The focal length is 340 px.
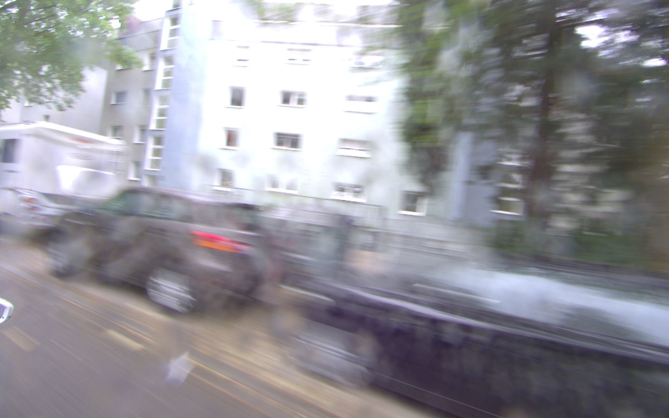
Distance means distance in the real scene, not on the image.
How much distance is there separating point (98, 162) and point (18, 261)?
10.8ft

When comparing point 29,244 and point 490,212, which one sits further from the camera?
point 490,212

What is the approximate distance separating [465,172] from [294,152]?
10.6 m

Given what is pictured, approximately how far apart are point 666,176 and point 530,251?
5.25m

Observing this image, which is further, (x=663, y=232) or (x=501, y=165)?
(x=501, y=165)

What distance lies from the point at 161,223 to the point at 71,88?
59.9ft

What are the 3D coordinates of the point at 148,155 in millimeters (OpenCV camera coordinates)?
(-13284, -4300, 24390)

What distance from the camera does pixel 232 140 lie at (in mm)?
26369

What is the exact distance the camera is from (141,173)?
2447 centimetres

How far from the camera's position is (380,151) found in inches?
849

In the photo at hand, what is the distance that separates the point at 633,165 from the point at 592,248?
10.6 feet

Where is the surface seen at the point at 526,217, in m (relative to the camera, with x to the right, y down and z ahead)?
(6.57, -0.04, 11.87)

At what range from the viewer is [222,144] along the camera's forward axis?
23626mm

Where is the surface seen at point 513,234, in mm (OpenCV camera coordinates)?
(5087, 441, 9850)

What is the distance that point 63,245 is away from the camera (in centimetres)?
538

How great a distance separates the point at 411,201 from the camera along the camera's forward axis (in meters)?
21.7

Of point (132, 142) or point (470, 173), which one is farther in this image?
point (132, 142)

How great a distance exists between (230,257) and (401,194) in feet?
58.4

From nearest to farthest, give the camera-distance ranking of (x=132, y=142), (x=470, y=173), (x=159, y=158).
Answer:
1. (x=470, y=173)
2. (x=159, y=158)
3. (x=132, y=142)

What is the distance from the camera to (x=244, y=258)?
185 inches

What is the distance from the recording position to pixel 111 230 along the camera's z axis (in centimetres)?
489

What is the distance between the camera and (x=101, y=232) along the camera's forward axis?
502cm

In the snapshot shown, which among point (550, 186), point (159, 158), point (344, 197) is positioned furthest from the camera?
point (159, 158)
